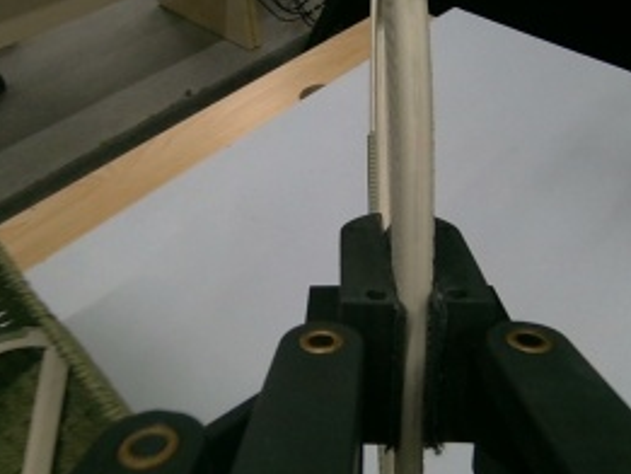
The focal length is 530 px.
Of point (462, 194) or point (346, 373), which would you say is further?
point (462, 194)

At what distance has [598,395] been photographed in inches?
2.27

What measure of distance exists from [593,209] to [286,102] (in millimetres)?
344

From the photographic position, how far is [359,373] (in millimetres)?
66

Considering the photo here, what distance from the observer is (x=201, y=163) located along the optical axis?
20.14 inches

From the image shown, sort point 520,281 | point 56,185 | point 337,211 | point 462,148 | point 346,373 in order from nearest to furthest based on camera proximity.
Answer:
point 346,373 → point 520,281 → point 337,211 → point 462,148 → point 56,185

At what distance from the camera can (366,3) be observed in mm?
1547

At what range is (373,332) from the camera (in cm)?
7.9

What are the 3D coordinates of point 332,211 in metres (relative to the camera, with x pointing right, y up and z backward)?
(0.016, 0.022, -0.459)

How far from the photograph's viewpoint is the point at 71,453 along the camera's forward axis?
33.4 cm

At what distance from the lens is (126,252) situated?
1.449ft

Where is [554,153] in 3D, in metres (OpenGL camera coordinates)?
(0.231, 0.081, -0.492)

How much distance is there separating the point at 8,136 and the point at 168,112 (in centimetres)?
44.9

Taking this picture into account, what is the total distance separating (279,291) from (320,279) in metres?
0.033

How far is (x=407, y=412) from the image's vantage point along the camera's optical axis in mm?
80

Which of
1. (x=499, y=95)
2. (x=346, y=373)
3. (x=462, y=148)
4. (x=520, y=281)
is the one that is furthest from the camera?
(x=499, y=95)

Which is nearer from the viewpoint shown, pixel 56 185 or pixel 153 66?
pixel 56 185

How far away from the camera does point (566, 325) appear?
372mm

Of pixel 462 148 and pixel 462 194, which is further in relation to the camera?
pixel 462 148

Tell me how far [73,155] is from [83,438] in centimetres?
126.9

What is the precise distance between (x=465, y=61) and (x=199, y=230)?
37.6 centimetres

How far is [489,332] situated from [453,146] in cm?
46.1

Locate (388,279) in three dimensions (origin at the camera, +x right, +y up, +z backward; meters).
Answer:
(0.012, -0.007, -0.085)
